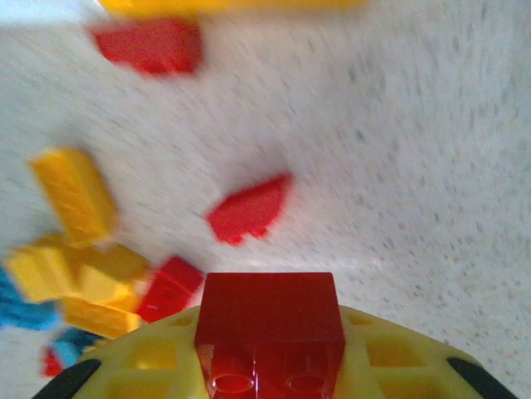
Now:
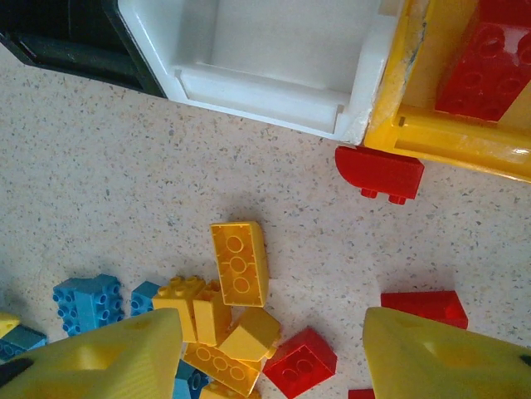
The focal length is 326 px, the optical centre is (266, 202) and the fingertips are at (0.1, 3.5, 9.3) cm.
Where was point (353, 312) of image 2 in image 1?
[206, 226]
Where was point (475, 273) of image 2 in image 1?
[303, 145]
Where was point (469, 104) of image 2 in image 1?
out of view
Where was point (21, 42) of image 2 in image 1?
out of view
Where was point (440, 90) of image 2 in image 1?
out of view
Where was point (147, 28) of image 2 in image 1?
out of view
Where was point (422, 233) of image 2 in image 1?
[237, 114]
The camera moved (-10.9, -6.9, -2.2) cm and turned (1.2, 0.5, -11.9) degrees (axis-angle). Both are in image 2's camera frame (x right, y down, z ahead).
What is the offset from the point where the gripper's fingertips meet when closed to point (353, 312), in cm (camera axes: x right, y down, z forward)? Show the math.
Same point in image 1: (206, 226)
Lens distortion: small
Corrected for the turn = (206, 226) rotated by (-1.2, -0.5, 11.9) degrees = (199, 220)
Shift in x = 199 − 353 = -154 px
Pixels from centre = 199 − 266 = -67 px
Depth = (focal length × move right − pixels from centre × move ahead) / shift = (326 × (-10.9) − (-67) × (-2.2)) / (-154) = (-3553.4 − 147.4) / (-154) = -3700.8 / (-154) = 24.0 cm
Right of the camera = (x − centre x) × depth / focal length = (353 − 266) × 24.0 / 326 = 6.4 cm
Down from the camera = (y − centre y) × depth / focal length = (312 − 202) × 24.0 / 326 = 8.1 cm
From the fingertips = (right, down, depth) − fingertips = (6.4, 8.1, 24.0) − (0.1, 3.5, 9.3) = (6.3, 4.6, 14.7) cm
Between the fingers? no
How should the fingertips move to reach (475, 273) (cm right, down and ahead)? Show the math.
Same point in image 1: (303, 145)
Lens distortion: small
Corrected for the turn = (303, 145) rotated by (-1.2, -0.5, 11.9) degrees = (310, 161)
Shift in x = 310 − 475 = -165 px
Pixels from centre = 310 − 266 = 44 px
Depth = (focal length × move right − pixels from centre × move ahead) / shift = (326 × (-10.9) − 44 × (-2.2)) / (-165) = (-3553.4 − (-96.8)) / (-165) = -3456.6 / (-165) = 20.9 cm
Right of the camera ≈ 13.6 cm
Down from the camera ≈ 4.6 cm
From the fingertips = (right, down, depth) − fingertips = (13.6, 4.6, 20.9) − (0.1, 3.5, 9.3) = (13.5, 1.1, 11.6) cm
Between the fingers? no
